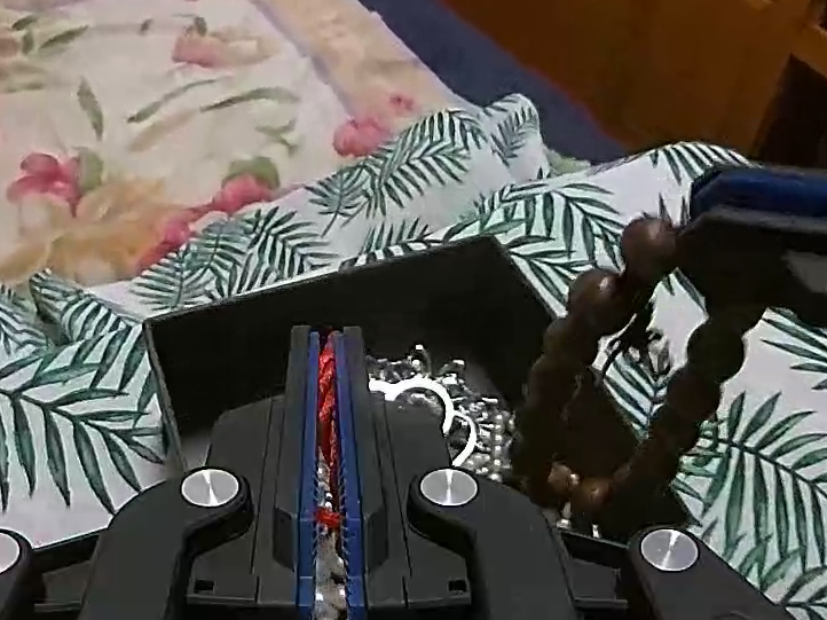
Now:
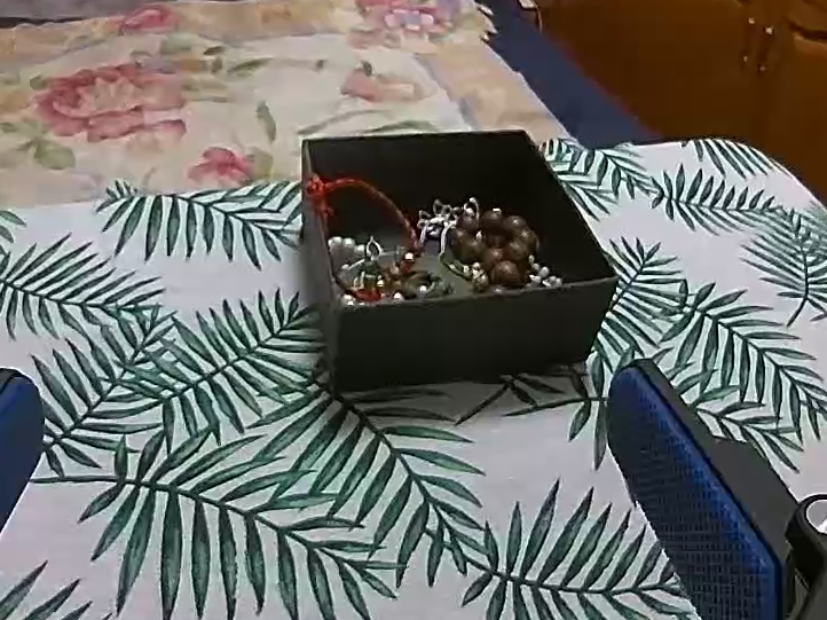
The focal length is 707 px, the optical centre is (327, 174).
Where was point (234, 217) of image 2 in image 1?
[58, 413]
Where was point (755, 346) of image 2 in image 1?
[805, 480]
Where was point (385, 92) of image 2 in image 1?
[224, 53]
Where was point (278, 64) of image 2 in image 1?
[98, 32]
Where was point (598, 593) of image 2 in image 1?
out of view
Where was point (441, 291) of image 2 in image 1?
hidden
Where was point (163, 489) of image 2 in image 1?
out of view
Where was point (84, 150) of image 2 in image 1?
out of view
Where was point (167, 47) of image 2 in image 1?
out of view
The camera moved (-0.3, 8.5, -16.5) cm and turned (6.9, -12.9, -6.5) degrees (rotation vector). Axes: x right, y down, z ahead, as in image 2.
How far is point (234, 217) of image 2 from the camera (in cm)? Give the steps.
In image 1: (58, 413)
Lens distortion: too large to triangulate
Depth by eye: about 41.1 cm
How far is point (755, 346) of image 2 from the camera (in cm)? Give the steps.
In image 1: (805, 480)
Lens distortion: too large to triangulate
Depth by eye: about 32.6 cm
